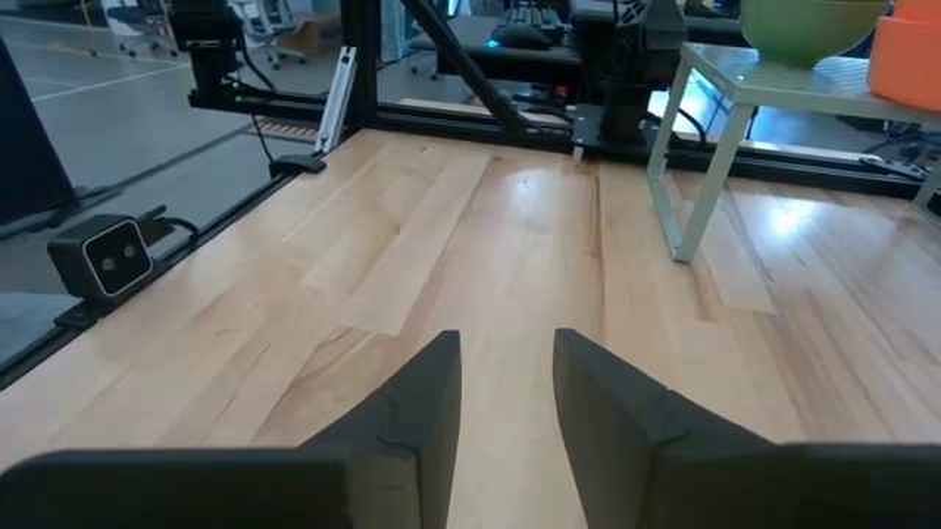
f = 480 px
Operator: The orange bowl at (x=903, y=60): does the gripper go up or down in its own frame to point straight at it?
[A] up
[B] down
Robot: A
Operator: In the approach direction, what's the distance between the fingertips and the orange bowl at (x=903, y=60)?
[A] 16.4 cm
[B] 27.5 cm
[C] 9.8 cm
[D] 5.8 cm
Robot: B
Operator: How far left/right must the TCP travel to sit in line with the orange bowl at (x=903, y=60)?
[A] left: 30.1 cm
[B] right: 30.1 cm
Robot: B
